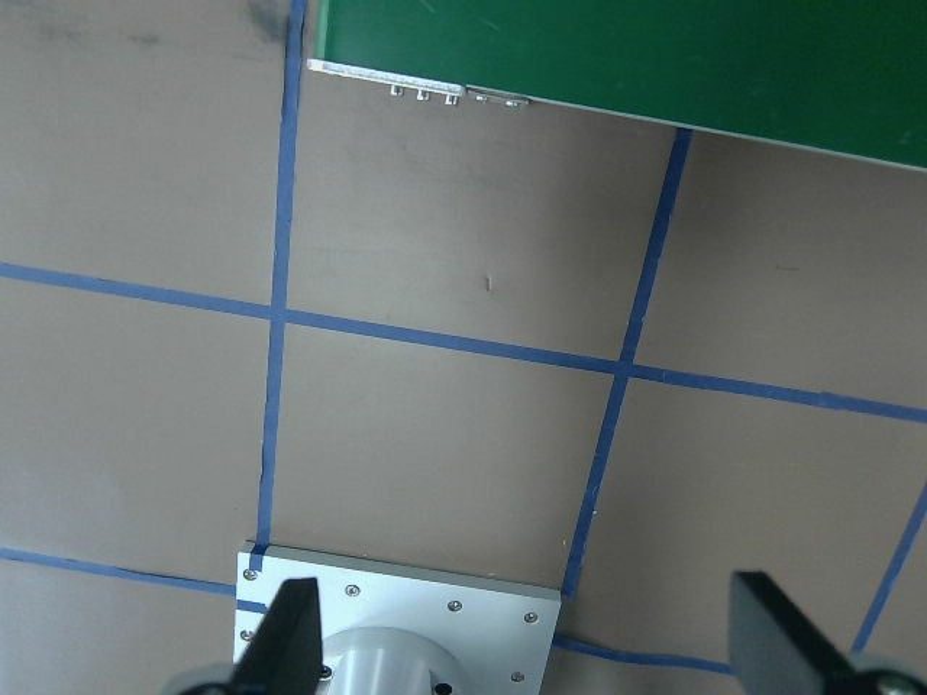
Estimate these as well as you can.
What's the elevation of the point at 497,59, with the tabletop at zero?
7.3 centimetres

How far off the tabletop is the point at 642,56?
7.2 centimetres

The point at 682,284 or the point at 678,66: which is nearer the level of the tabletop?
the point at 682,284

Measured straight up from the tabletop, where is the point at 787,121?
7.3 centimetres

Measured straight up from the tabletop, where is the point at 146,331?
0.0 centimetres

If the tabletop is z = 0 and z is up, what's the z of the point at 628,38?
7.2 centimetres

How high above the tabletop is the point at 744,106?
7.3 centimetres

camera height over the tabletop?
43.3 centimetres

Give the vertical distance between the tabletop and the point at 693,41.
7.1 centimetres

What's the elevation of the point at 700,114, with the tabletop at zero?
7.3 centimetres

